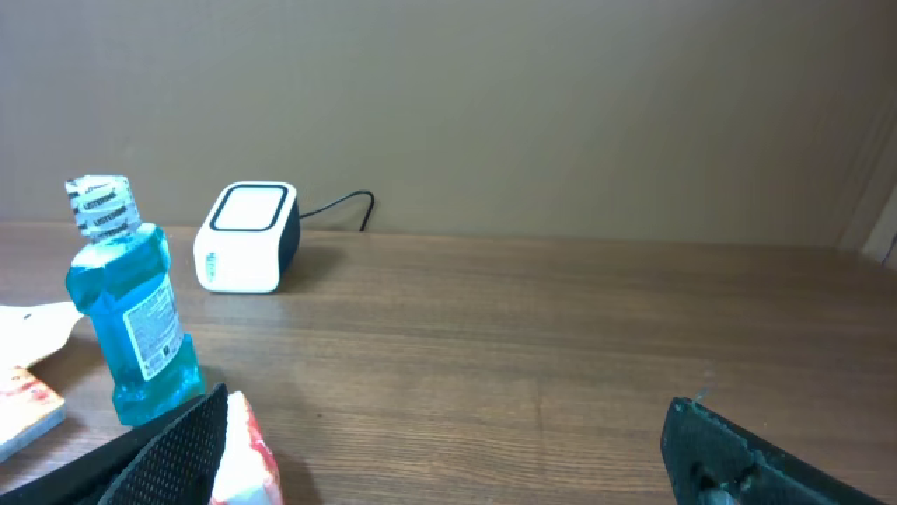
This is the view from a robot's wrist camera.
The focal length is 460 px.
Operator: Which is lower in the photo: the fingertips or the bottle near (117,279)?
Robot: The fingertips
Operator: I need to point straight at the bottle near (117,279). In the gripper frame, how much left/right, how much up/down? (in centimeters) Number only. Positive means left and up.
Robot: (+20.0, -5.9)
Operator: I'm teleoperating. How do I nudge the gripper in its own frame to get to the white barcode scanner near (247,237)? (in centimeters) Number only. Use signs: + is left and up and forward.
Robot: (+20.7, -11.2, +36.2)
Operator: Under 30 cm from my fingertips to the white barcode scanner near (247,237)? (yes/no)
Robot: No
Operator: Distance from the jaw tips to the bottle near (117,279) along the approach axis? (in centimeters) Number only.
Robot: 16.9
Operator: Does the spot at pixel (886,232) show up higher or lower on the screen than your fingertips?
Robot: Higher
